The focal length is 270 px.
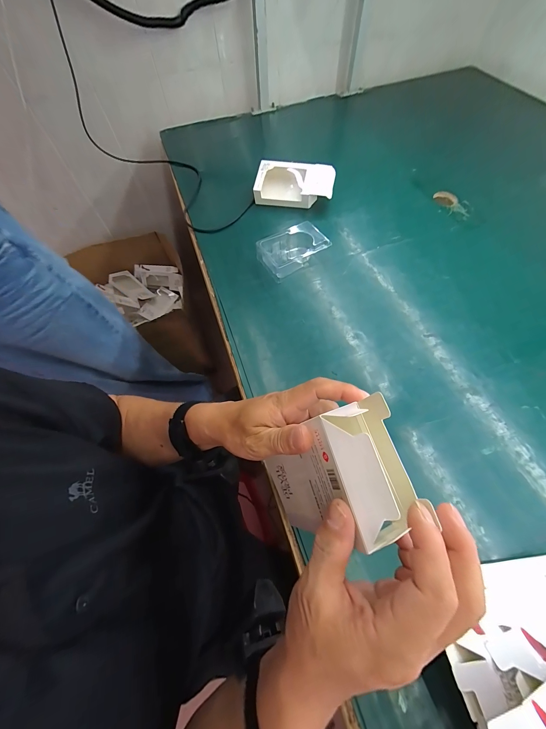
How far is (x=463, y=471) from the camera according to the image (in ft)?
1.22

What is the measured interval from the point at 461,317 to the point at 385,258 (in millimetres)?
192

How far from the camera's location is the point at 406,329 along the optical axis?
485 mm

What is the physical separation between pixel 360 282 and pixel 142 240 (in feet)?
3.26

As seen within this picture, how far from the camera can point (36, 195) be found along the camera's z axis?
1.05 metres

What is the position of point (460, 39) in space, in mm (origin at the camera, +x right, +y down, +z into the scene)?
(756, -1312, 1093)

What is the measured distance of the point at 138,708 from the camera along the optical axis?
0.20 meters

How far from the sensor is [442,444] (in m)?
0.39

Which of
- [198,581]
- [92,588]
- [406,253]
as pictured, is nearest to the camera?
[92,588]

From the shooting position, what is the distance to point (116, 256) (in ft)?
3.83

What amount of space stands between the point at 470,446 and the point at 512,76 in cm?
160.4

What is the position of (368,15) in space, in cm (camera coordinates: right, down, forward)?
(33.2, -121.6, 94.4)

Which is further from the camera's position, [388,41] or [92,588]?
[388,41]

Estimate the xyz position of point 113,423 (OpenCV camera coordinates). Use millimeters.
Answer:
(-192, 72, 327)

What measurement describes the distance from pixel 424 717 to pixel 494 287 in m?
0.64

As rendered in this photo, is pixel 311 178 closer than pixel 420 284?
No

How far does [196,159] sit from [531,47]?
1.32 m

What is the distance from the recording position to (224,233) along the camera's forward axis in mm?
640

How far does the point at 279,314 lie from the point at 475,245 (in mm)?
471

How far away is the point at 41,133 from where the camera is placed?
0.92 metres

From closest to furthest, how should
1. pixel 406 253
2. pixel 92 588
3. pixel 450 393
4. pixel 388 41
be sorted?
pixel 92 588 < pixel 450 393 < pixel 406 253 < pixel 388 41

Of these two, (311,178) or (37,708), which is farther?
(311,178)

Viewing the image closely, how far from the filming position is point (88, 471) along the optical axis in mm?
240
